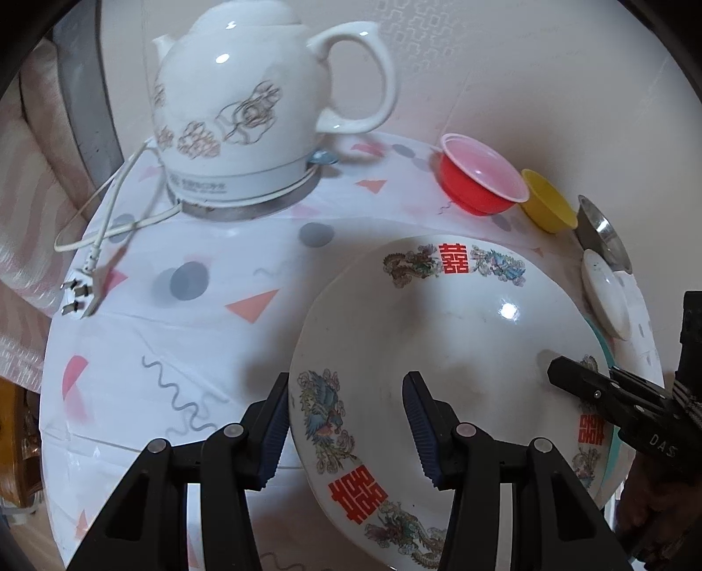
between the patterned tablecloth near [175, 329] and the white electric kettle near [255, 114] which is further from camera the patterned tablecloth
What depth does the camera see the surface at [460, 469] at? 6.2 cm
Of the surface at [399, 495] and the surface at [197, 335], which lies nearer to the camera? the surface at [399, 495]
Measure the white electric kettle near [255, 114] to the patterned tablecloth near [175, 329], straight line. 14.4 cm
